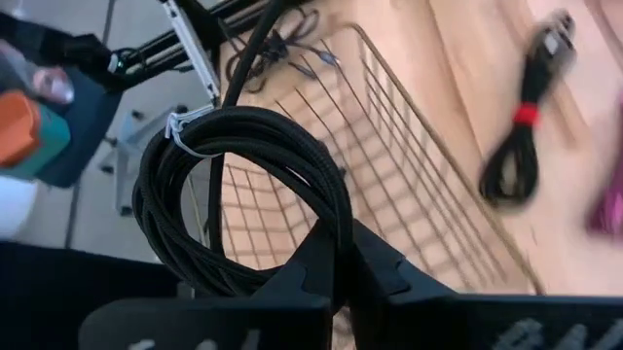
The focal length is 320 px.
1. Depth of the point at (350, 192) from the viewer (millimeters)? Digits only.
376
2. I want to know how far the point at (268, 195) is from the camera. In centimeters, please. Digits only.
42.7
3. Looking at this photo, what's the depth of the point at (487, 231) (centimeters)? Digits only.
30.5
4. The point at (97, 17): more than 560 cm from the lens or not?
No.
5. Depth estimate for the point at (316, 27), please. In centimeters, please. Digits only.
47.6
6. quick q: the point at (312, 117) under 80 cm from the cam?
Yes.
